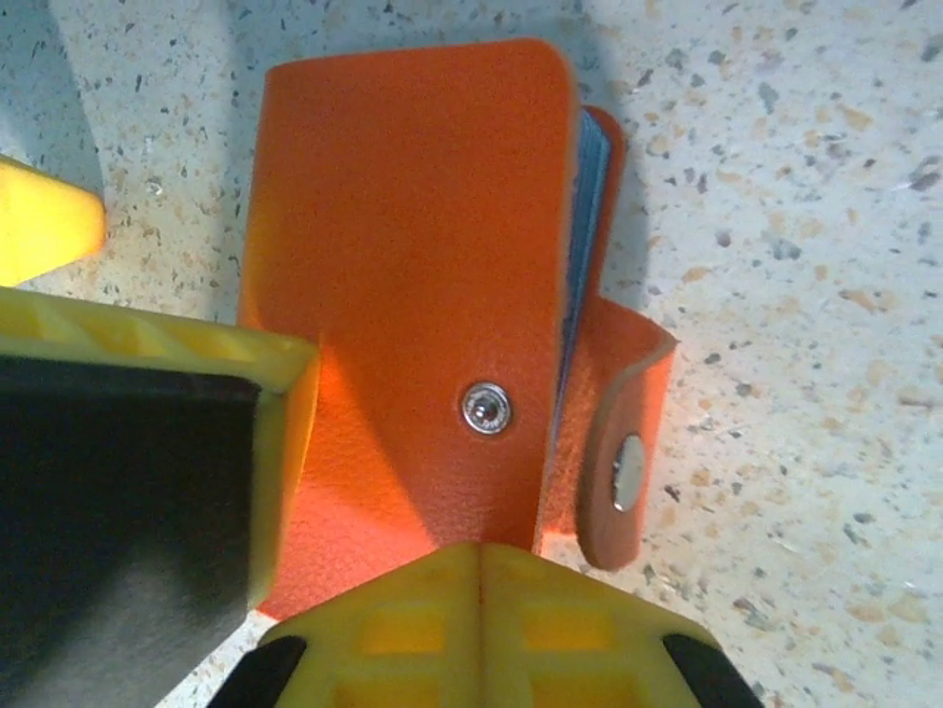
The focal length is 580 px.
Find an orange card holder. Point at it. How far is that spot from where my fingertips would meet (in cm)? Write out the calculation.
Where the fingertips would meet: pixel (482, 574), depth ~ 9.3 cm
Orange card holder: pixel (410, 207), depth ~ 9.0 cm
Ahead = object depth - fingertip depth = 9.0 - 9.3 = -0.3 cm
Right of the fingertips ~ -1.1 cm
Down from the fingertips ~ -5.8 cm
Straight-line distance = sqrt(ahead**2 + right**2 + down**2) = sqrt((-0.3)**2 + (-1.1)**2 + (-5.8)**2) = 5.9 cm
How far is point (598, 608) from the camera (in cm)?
7.0
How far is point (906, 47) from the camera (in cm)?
7.7
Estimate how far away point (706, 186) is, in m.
0.088
